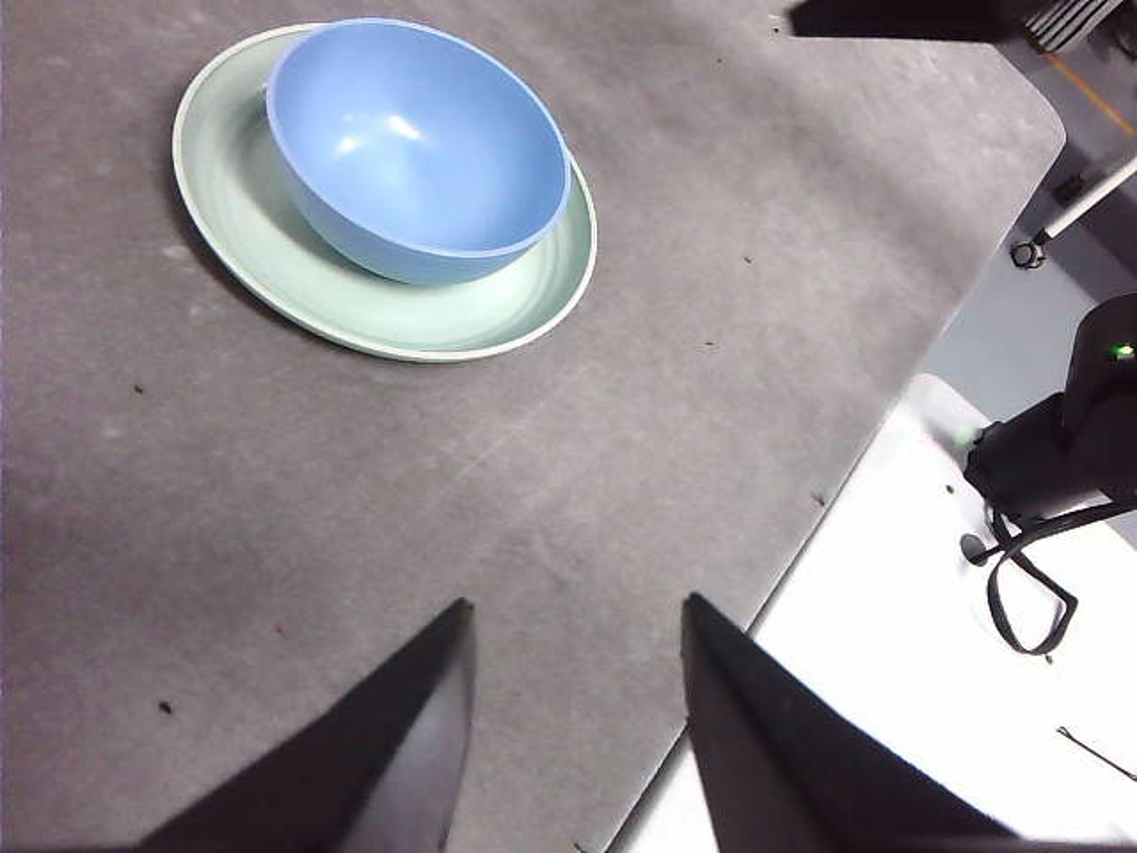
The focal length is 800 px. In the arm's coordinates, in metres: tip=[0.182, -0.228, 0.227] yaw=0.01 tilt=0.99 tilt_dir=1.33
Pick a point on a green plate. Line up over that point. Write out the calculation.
Green plate: at (517, 311)
Where the gripper would land: (378, 816)
Gap right in the picture ≈ 0.035 m
Gap up in the picture ≈ 0.229 m
Picture right, in the arm's axes = (cos(yaw), sin(yaw)) = (cos(0.01), sin(0.01)) = (1.000, 0.010)
Picture up, in the arm's axes = (-sin(yaw), cos(yaw)) = (-0.010, 1.000)
Move = gap right × picture right + gap up × picture up = 0.035 × (1.000, 0.010) + 0.229 × (-0.010, 1.000) = (0.033, 0.229) m
Target = tip + move = (0.182, -0.228) + (0.033, 0.229) = (0.215, 0.001) m
Distance to move = √(0.033² + 0.229²) = 0.231 m
Lined up already (within 0.02 m)? 0.231 ≥ 0.02, so no
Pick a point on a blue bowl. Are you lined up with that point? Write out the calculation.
Blue bowl: at (418, 146)
Where the gripper would land: (378, 816)
Gap right in the picture ≈ -0.026 m (measured in the arm's xy plane; from this camera angle, the point appears right of the landing spot)
Gap up in the picture ≈ 0.313 m
Picture right, in the arm's axes = (cos(yaw), sin(yaw)) = (cos(0.01), sin(0.01)) = (1.000, 0.010)
Picture up, in the arm's axes = (-sin(yaw), cos(yaw)) = (-0.010, 1.000)
Move = gap right × picture right + gap up × picture up = -0.026 × (1.000, 0.010) + 0.313 × (-0.010, 1.000) = (-0.029, 0.313) m
Target = tip + move = (0.182, -0.228) + (-0.029, 0.313) = (0.153, 0.085) m
Distance to move = √((-0.029)² + 0.313²) = 0.314 m
Lined up (within 0.02 m)? 0.314 ≥ 0.02, so no
